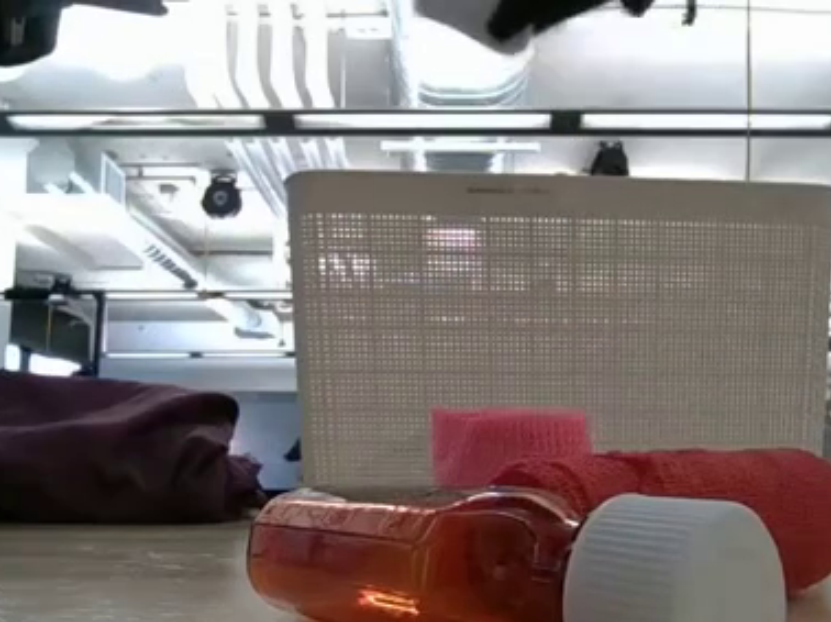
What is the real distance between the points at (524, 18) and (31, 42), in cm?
27.8
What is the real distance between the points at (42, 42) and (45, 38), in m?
0.003
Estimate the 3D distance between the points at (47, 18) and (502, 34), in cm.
25.8
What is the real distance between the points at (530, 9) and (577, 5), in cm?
3.1
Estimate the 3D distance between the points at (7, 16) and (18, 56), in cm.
2.0
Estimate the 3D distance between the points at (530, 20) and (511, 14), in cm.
1.2
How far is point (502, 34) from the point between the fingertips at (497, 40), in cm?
0.9
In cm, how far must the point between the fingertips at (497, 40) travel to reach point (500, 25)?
1.1
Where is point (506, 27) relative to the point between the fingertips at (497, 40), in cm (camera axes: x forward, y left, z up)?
-1.1, -0.4, 0.2
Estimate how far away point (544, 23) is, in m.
0.40
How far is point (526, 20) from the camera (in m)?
0.38
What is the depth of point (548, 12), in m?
0.38
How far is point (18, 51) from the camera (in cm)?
39.5
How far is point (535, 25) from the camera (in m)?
0.39
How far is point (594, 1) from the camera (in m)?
0.40
